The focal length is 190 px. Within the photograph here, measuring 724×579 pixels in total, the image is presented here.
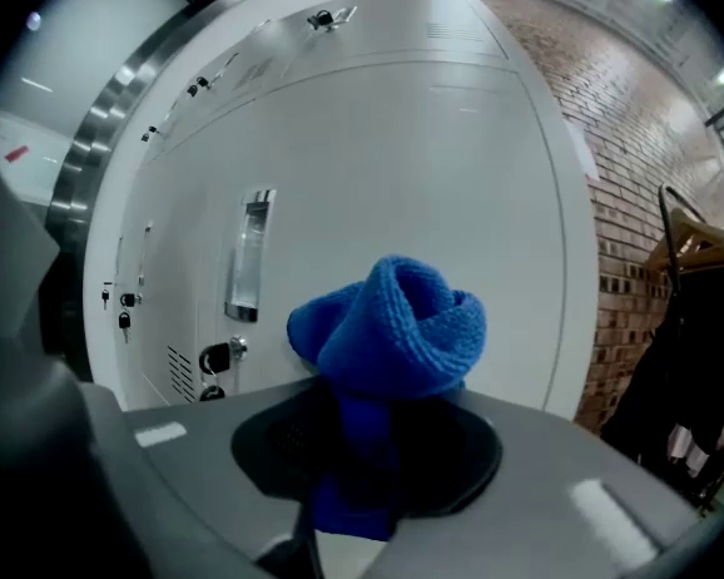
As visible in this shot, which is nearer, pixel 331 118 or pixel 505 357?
pixel 505 357

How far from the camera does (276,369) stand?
12.7 cm

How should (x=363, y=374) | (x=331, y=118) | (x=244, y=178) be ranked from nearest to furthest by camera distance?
1. (x=363, y=374)
2. (x=331, y=118)
3. (x=244, y=178)

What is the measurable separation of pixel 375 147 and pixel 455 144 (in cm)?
5.5

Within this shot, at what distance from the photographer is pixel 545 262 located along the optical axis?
0.269 ft

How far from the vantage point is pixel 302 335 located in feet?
0.336

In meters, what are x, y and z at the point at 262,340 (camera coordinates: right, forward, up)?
(-0.074, 0.131, -0.038)

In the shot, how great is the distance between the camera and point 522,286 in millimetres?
86

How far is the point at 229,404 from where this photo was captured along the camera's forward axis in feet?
0.172

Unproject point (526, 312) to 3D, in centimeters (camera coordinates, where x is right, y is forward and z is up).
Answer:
(9.2, 8.5, -1.4)

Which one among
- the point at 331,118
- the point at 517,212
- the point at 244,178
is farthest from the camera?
the point at 244,178

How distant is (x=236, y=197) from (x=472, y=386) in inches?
9.17

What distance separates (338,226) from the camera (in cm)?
11.7

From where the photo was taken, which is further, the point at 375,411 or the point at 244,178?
the point at 244,178

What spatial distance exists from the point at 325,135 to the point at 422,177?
88 mm

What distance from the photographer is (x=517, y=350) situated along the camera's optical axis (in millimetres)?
85

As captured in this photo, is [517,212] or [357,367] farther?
[517,212]

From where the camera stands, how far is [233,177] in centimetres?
15.0

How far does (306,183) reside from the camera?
0.125 meters

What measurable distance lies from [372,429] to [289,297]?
0.306 feet

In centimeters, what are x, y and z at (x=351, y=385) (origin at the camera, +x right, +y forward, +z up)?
(-0.4, 7.1, -3.8)

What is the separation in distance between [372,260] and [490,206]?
3.07 inches
